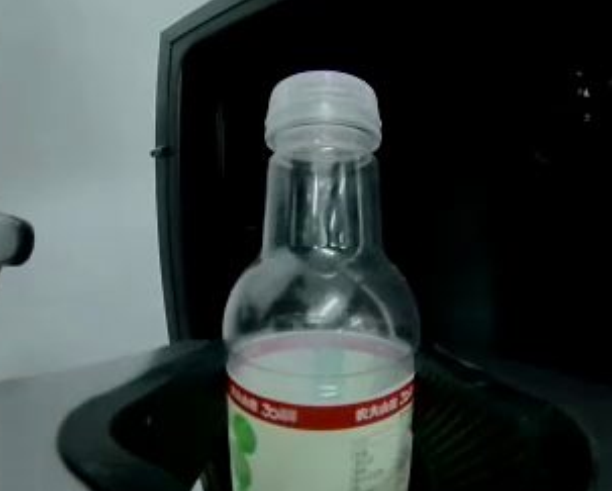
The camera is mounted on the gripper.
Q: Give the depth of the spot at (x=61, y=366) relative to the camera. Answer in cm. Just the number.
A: 42.2
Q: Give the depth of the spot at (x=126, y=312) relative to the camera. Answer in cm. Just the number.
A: 51.9
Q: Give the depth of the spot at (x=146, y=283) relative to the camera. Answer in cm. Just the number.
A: 55.0
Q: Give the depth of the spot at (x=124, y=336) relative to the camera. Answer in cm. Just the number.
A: 51.4
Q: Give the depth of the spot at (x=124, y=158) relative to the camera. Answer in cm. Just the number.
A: 50.2
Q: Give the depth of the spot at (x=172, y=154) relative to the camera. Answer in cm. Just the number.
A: 21.9
